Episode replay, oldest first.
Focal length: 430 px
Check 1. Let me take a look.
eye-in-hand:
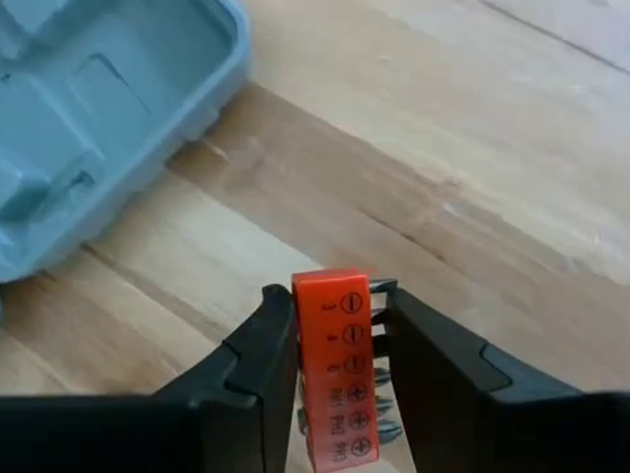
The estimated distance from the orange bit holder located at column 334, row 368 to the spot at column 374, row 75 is 0.105 metres.
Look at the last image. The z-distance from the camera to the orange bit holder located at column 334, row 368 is 0.097 metres.
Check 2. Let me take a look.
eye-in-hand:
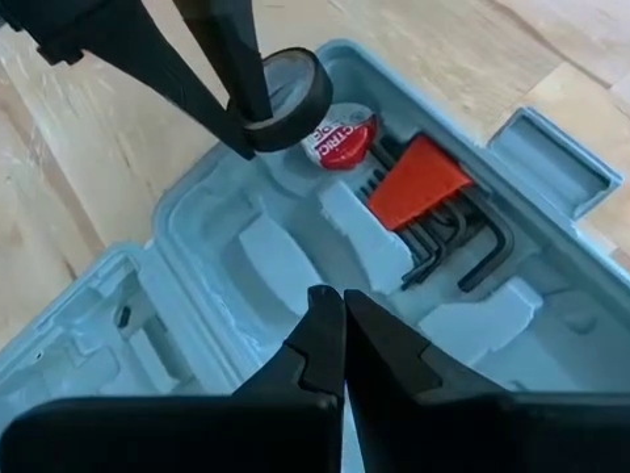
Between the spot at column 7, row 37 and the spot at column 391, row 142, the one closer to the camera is the spot at column 391, row 142.
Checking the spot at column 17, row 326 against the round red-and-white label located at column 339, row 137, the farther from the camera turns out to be the spot at column 17, row 326.
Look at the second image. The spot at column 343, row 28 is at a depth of 0.212 metres.
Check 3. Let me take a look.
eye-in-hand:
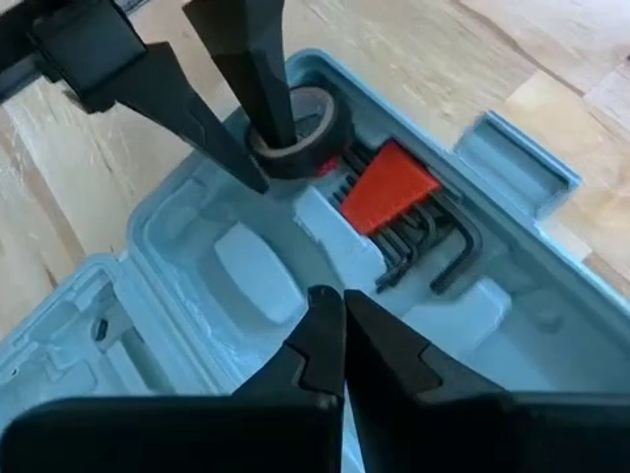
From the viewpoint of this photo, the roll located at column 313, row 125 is 0.180 metres away.
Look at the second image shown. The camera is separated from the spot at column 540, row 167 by 0.149 metres.
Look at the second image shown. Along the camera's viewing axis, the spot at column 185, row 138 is 0.226 metres out.
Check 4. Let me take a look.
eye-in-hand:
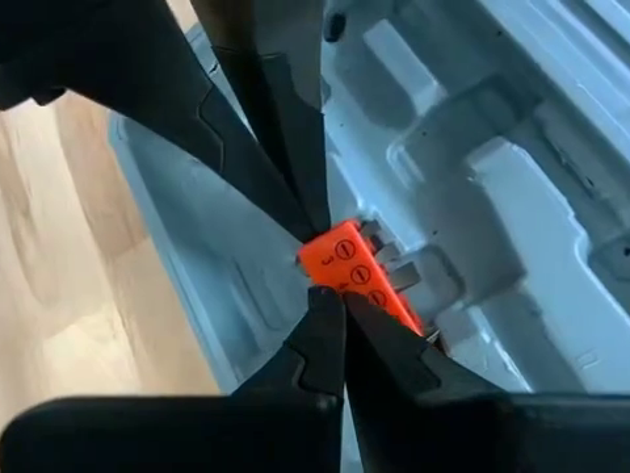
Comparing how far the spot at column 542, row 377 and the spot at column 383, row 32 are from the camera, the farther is the spot at column 383, row 32.
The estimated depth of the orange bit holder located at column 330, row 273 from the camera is 0.113 metres.
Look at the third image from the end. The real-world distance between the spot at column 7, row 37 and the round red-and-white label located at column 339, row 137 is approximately 0.277 metres.
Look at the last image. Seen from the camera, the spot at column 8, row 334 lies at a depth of 0.184 metres.
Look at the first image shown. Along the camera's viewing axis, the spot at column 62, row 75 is 0.167 metres out.
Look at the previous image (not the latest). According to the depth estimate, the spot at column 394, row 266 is 0.163 metres from the camera.
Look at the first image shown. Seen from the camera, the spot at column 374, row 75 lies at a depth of 0.152 metres.
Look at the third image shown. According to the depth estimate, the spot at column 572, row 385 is 0.143 metres from the camera.
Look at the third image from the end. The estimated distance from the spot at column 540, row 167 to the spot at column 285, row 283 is 0.105 metres.
